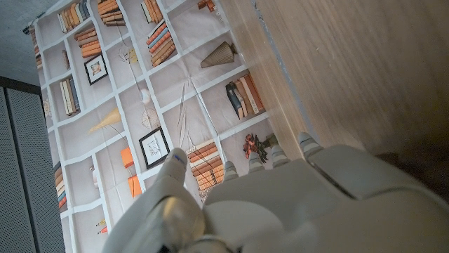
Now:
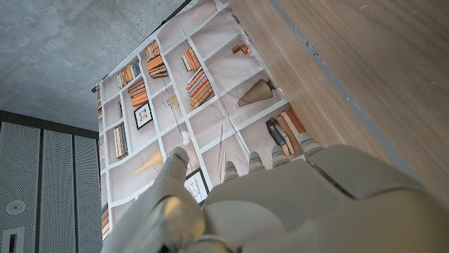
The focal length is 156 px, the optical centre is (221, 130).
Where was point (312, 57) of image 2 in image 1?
[259, 21]
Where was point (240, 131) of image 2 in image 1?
[201, 92]
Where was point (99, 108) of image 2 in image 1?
[38, 55]
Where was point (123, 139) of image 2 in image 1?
[72, 94]
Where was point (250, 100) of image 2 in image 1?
[212, 63]
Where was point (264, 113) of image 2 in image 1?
[225, 77]
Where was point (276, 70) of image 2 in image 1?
[239, 34]
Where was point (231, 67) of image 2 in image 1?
[196, 24]
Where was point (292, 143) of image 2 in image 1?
[246, 106]
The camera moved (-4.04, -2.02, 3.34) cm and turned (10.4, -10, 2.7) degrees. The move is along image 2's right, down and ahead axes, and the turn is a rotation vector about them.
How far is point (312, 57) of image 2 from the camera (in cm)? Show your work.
In image 1: (259, 21)
Lens distortion: small, but non-square pixels can throw off triangulation
Depth by eye: about 26.5 cm
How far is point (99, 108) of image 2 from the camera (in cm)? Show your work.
In image 1: (38, 55)
Lens distortion: small, but non-square pixels can throw off triangulation
Depth by eye: about 88.3 cm
